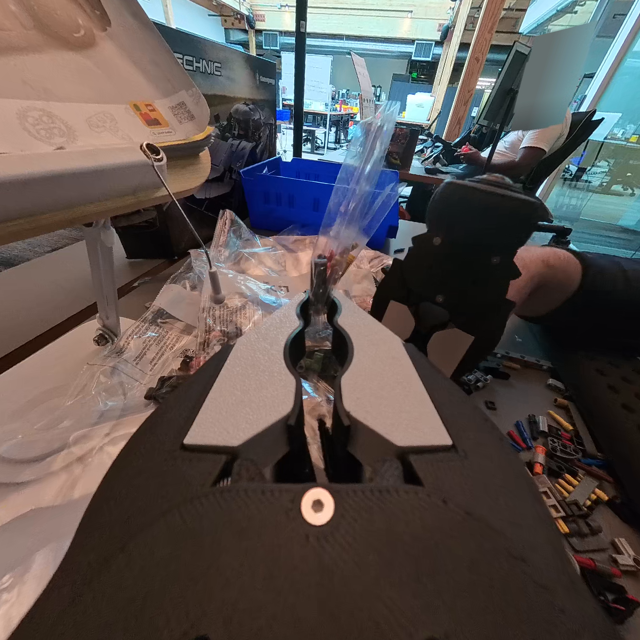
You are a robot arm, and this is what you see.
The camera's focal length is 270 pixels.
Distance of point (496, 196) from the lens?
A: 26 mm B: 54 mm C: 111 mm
C
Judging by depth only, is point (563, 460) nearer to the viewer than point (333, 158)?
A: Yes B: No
A
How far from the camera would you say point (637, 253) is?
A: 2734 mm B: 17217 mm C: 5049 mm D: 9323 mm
A
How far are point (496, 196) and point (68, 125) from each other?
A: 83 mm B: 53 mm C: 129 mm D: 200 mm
D
